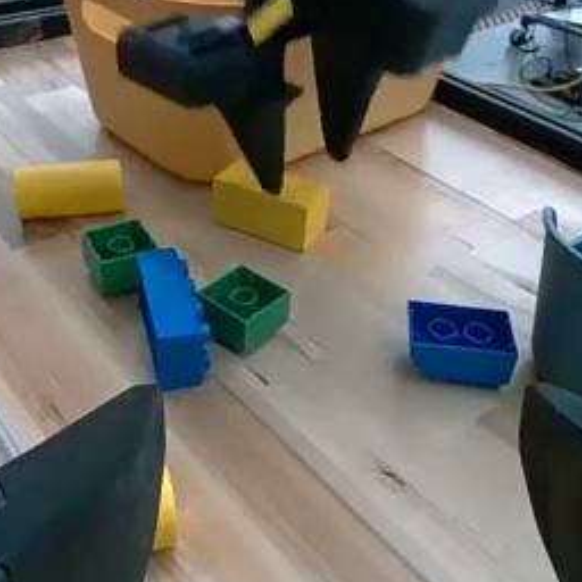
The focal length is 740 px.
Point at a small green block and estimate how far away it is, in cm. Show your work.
Location: (244, 301)
Edges: (216, 280), (272, 336)
Size in the image = √((272 - 216)² + (336 - 280)²) = 79 px
Real size ≈ 3.8 cm
Depth = focal length · real size / size in the image = 740 · 3.8 / 79 = 35.6 cm
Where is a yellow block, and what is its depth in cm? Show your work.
Location: (285, 219)
Edges: (215, 185), (325, 222)
Size in the image = √((325 - 215)² + (222 - 185)²) = 116 px
Real size ≈ 6.5 cm
Depth = focal length · real size / size in the image = 740 · 6.5 / 116 = 41.5 cm
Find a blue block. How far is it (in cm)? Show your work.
Location: (460, 335)
Edges: (410, 339), (516, 350)
Size in the image = √((516 - 410)² + (350 - 339)²) = 107 px
Real size ≈ 4.7 cm
Depth = focal length · real size / size in the image = 740 · 4.7 / 107 = 32.5 cm
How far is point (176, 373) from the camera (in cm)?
31.8
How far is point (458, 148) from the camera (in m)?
0.523
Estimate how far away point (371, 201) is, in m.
0.460
